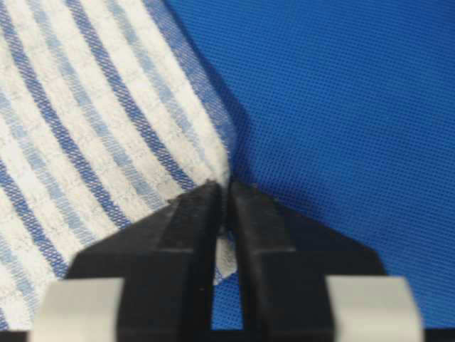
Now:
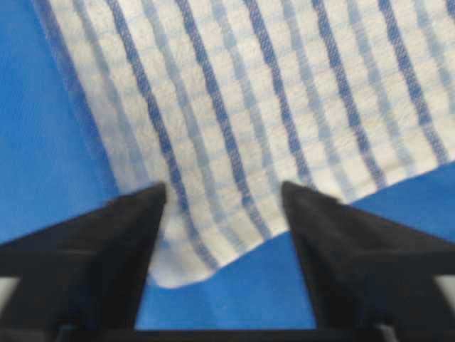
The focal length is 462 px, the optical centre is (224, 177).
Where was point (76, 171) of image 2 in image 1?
out of view
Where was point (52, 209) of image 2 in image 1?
out of view
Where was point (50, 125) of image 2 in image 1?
out of view
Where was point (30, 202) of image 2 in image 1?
out of view
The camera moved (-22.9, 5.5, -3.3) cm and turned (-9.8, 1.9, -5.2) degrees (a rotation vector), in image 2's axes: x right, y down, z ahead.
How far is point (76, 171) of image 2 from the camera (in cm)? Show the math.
Match in image 1: out of view, so can't triangulate
Depth by eye ~ 20.2 cm
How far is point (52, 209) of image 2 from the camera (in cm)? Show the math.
Match in image 1: out of view, so can't triangulate
Depth by eye ~ 20.4 cm
